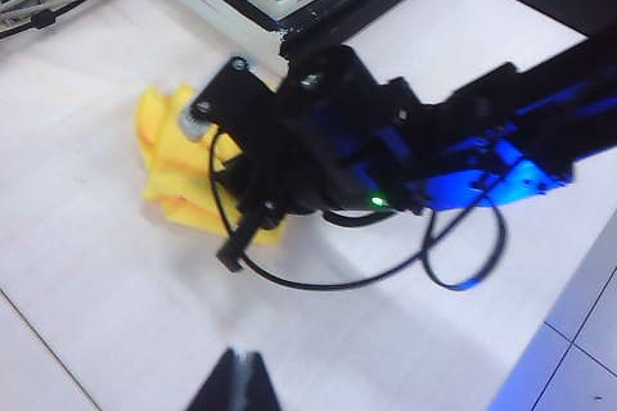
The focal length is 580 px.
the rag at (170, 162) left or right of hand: Left.
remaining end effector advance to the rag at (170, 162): 35.8 cm.
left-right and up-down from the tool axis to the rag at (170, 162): 10.5 cm left / 19.0 cm down.
